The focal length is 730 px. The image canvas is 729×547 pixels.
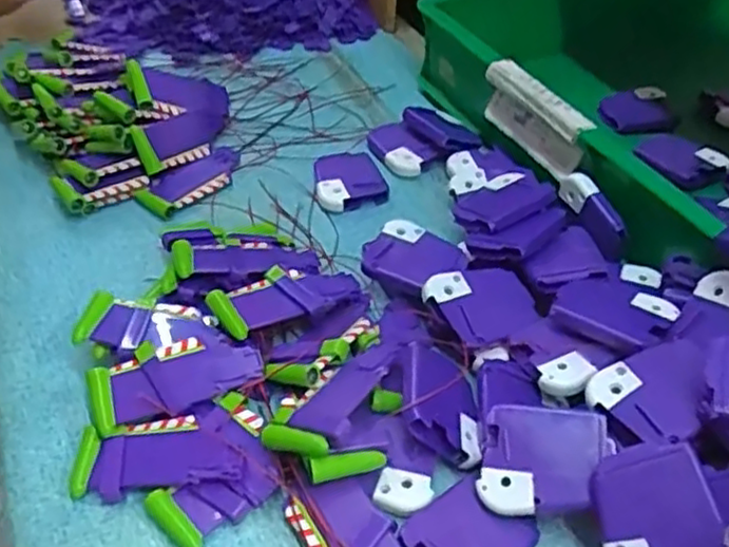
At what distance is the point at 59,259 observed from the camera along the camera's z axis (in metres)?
0.493

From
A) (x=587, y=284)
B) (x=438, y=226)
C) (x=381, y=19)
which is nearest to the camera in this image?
(x=587, y=284)

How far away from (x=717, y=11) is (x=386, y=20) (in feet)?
1.190

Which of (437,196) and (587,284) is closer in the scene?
(587,284)

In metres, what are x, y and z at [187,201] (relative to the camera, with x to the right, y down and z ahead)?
(-0.130, -0.053, 0.537)

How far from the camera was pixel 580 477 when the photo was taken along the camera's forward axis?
347 mm

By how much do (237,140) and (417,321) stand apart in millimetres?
244

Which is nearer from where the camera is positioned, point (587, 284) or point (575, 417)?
point (575, 417)

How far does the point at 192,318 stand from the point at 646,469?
0.254 m

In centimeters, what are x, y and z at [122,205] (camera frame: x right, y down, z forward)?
(-17.8, -5.0, 53.9)

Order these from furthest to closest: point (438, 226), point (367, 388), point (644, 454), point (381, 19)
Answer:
point (381, 19) → point (438, 226) → point (367, 388) → point (644, 454)

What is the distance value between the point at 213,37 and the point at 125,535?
48.6 centimetres

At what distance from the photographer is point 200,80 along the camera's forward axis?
25.96 inches

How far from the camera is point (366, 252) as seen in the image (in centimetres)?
47.3

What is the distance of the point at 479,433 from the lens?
388 mm

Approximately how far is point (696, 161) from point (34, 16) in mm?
695

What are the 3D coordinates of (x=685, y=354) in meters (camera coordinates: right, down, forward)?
(0.159, 0.040, 0.364)

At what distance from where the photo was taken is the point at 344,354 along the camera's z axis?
410 mm

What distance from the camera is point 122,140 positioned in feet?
1.769

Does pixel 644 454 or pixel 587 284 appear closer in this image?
pixel 644 454

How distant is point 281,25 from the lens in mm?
704

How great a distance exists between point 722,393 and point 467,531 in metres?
0.131

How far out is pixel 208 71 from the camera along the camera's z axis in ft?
2.204
